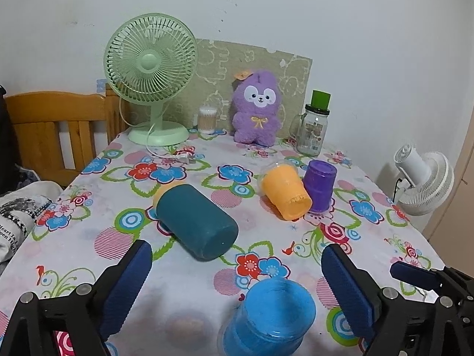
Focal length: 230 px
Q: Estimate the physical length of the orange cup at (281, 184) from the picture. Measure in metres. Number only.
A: 0.096
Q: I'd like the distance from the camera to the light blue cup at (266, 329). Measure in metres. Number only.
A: 0.122
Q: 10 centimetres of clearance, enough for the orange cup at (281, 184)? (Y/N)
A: Y
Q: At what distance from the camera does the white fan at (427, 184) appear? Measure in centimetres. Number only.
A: 63.0
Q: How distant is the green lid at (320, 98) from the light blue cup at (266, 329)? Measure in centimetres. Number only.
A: 58.0
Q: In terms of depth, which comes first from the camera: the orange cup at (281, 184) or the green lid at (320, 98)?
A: orange cup
